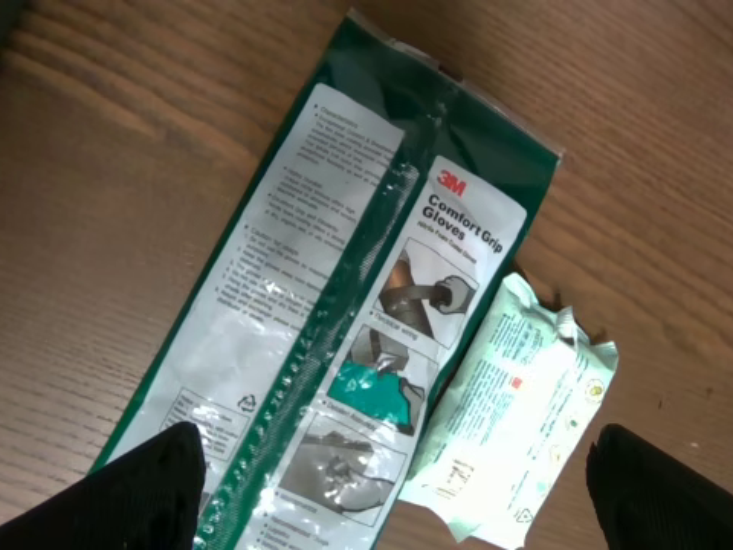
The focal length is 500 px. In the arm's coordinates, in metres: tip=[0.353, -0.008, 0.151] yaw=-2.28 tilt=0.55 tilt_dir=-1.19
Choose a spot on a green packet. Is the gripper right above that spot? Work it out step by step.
Green packet: at (306, 361)
Where the gripper would land: (306, 352)
Error right in the image ≈ 0.000 m
Error up in the image ≈ -0.004 m
Image right, in the arm's axes = (cos(yaw), sin(yaw)) = (cos(-2.28), sin(-2.28)) = (-0.651, -0.759)
Image up, in the arm's axes = (-sin(yaw), cos(yaw)) = (0.759, -0.651)
Move = error right × image right + error up × image up = 0.000 × (-0.651, -0.759) + (-0.004) × (0.759, -0.651) = (-0.003, 0.003) m
Target = tip + move = (0.353, -0.008) + (-0.003, 0.003) = (0.350, -0.005) m
Length of the move = √((-0.003)² + 0.003²) = 0.004 m
Lined up (within 0.02 m)? 0.004 < 0.02, so yes
